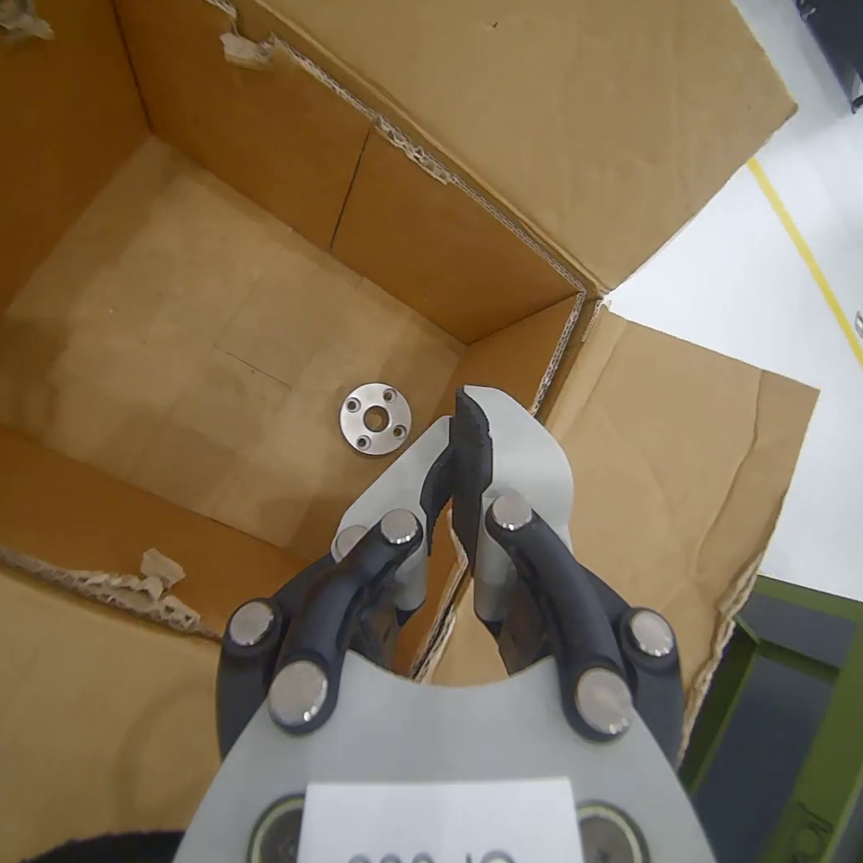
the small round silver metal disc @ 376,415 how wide The width across the small round silver metal disc @ 376,415 works out to 0.057 m.
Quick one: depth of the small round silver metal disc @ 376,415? The distance from the camera to the small round silver metal disc @ 376,415 is 0.336 m.
